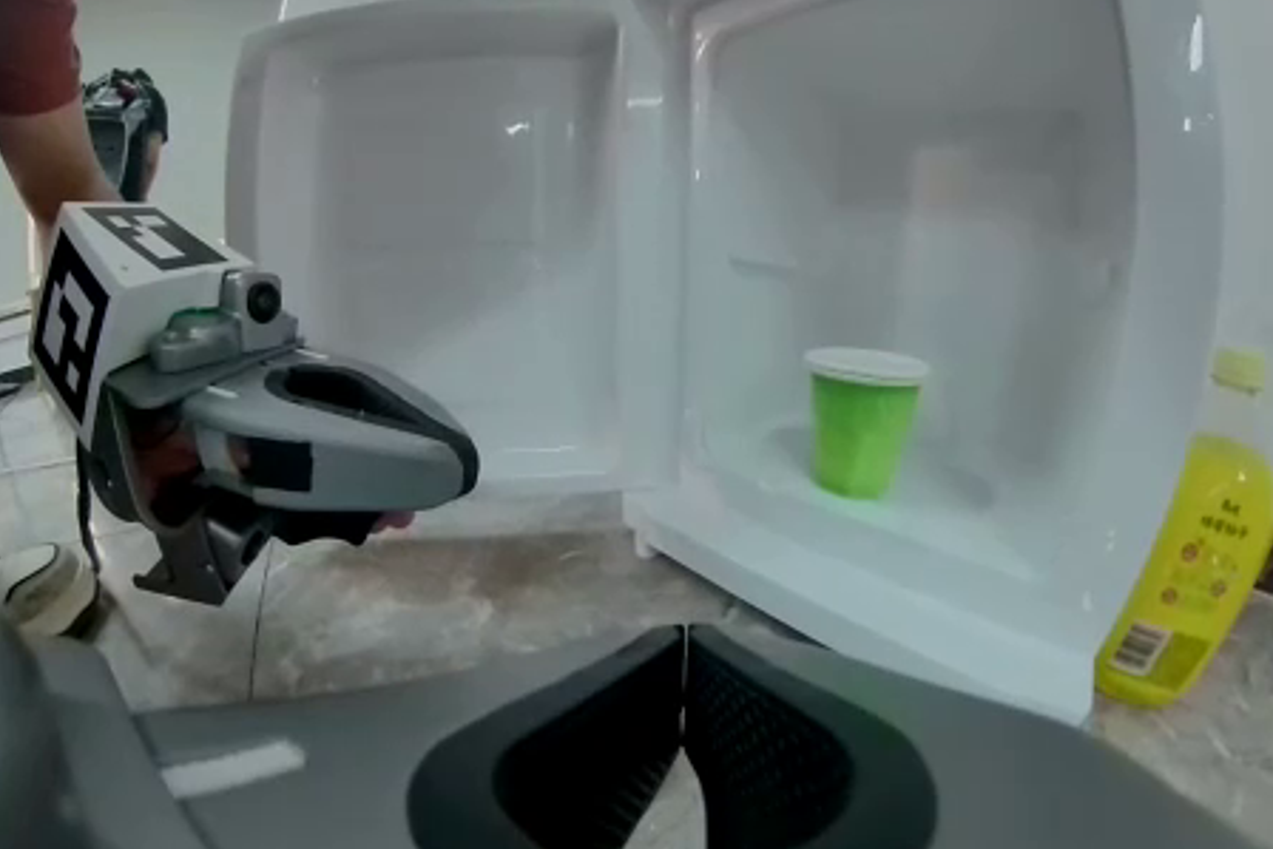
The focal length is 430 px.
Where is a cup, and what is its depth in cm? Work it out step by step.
Location: (865, 424)
Edge pixels: (814, 423), (910, 423)
Apparent size = 910 - 814 = 96 px
Physical size ≈ 5.6 cm
Distance = focal length * physical size / apparent size = 430 * 5.6 / 96 = 25.1 cm
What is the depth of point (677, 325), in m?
0.287
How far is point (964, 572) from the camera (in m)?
0.192
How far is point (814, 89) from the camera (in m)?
0.271
